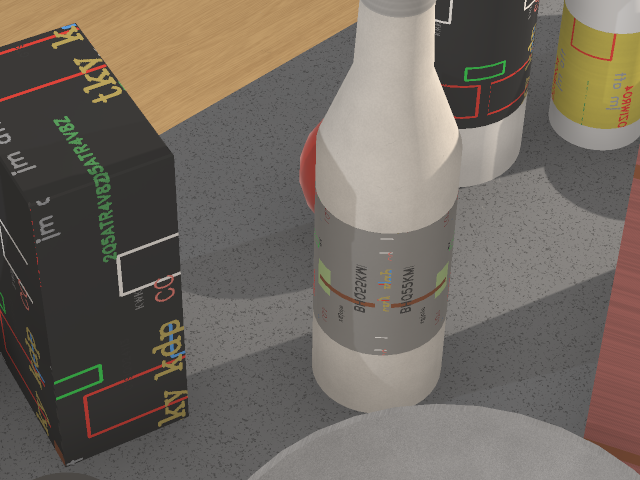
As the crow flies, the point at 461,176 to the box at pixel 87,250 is 27 centimetres.
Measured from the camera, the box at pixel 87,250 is 70 centimetres away.
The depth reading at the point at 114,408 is 78 centimetres.
